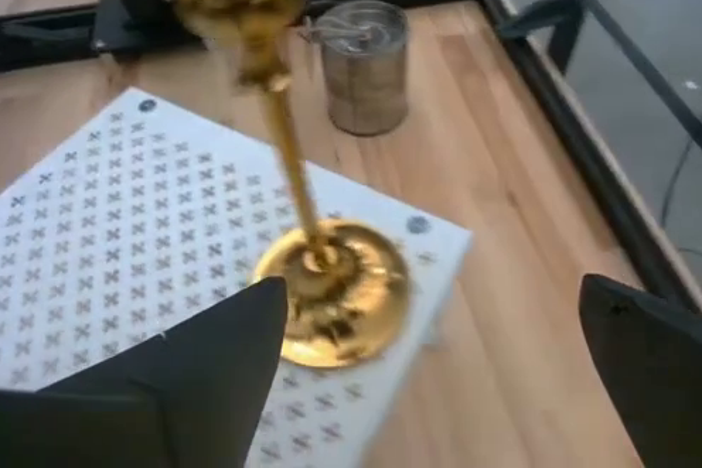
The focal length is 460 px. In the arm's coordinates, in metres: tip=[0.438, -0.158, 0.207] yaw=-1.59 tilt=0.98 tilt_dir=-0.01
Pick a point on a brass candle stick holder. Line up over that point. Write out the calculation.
Brass candle stick holder: at (337, 262)
Going straight down, the gripper lands at: (412, 449)
Error right in the picture: about -0.033 m
Error up in the picture: about 0.039 m
Picture right, in the arm's axes = (cos(yaw), sin(yaw)) = (cos(-1.59), sin(-1.59)) = (-0.019, -1.000)
Picture up, in the arm's axes = (-sin(yaw), cos(yaw)) = (1.000, -0.019)
Move = error right * picture right + error up * picture up = -0.033 * (-0.019, -1.000) + 0.039 * (1.000, -0.019) = (0.040, 0.032) m
Goal = tip + move = (0.438, -0.158) + (0.040, 0.032) = (0.478, -0.126) m
Length of the move = sqrt(0.040^2 + 0.032^2) = 0.051 m
Lined up to begin with (within 0.02 m)? 0.051 >= 0.02, so no
